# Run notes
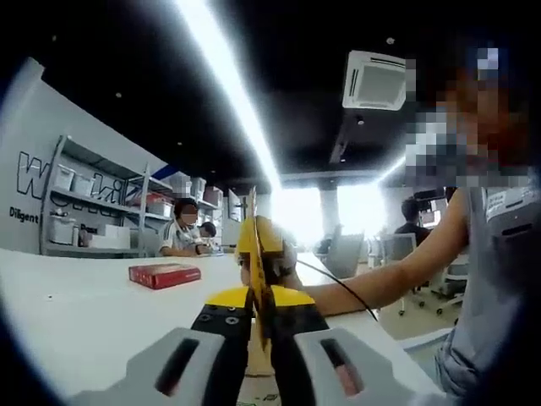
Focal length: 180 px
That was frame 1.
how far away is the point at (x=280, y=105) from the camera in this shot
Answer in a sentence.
The point at (x=280, y=105) has a depth from the camera of 2.39 m.
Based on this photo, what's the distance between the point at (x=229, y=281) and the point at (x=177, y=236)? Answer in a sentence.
The point at (x=229, y=281) and the point at (x=177, y=236) sit about 1.15 m from each other.
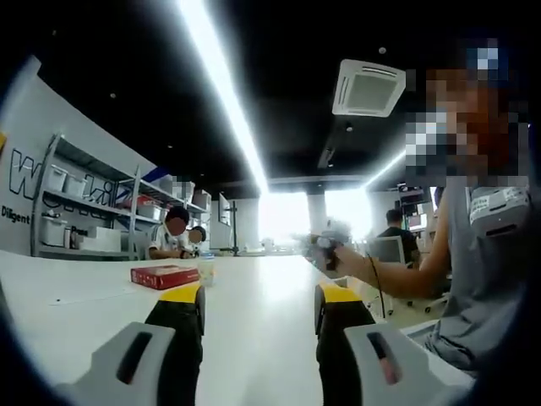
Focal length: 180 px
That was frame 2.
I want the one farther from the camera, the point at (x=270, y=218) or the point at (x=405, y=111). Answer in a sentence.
Depth comparison of the point at (x=270, y=218) and the point at (x=405, y=111): the farther is the point at (x=270, y=218).
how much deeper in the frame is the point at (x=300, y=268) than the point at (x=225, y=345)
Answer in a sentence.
From the camera, the point at (x=300, y=268) is more distant than the point at (x=225, y=345) by 0.82 m.
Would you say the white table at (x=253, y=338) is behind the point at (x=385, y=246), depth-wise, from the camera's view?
No
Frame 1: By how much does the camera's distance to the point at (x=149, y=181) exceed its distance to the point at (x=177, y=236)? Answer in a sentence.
From the camera, the point at (x=149, y=181) is more distant than the point at (x=177, y=236) by 0.97 m.
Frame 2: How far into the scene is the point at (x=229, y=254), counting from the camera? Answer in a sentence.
From where the picture was taken, the point at (x=229, y=254) is about 2.36 m away.
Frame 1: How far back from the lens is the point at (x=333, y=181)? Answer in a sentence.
The point at (x=333, y=181) is at a depth of 4.92 m.
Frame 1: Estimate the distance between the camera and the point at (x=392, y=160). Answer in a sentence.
From where the picture was taken, the point at (x=392, y=160) is about 3.63 m away.
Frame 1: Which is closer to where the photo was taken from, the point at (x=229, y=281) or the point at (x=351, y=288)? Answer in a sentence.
Out of the point at (x=229, y=281) and the point at (x=351, y=288), closest to the camera is the point at (x=351, y=288).
